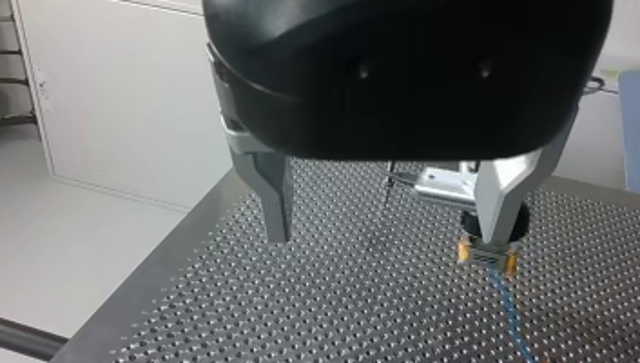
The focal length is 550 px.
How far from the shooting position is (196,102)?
5.497 ft

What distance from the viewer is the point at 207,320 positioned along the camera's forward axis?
2.036 feet

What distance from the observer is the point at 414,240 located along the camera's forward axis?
78.1cm

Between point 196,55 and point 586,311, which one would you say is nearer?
point 586,311

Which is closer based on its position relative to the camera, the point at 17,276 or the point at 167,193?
the point at 17,276

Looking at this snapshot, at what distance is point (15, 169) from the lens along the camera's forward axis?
2082 mm

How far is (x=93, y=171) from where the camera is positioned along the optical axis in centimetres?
196.2

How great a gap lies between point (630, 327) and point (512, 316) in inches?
5.93

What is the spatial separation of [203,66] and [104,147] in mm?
529

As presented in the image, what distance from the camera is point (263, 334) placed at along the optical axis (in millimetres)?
609

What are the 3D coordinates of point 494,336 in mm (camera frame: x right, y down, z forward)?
(204, 182, 632)

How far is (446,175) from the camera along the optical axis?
1.736ft

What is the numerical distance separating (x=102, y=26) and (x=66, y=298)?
0.79 metres

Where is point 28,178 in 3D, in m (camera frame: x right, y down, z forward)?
(-1.048, -0.008, 2.043)

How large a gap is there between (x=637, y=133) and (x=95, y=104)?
5.065ft

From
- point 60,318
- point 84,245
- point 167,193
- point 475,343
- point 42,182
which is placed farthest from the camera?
point 42,182

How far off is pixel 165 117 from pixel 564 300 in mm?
1356

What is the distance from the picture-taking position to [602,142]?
137.6cm

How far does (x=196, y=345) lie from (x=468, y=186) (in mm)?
329

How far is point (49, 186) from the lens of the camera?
2010mm

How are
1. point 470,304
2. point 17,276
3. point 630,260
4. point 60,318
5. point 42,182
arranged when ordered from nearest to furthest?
point 470,304 < point 630,260 < point 60,318 < point 17,276 < point 42,182

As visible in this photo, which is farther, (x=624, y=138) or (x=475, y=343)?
(x=624, y=138)

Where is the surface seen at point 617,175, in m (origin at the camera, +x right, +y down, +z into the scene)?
(0.770, -0.017, 1.401)
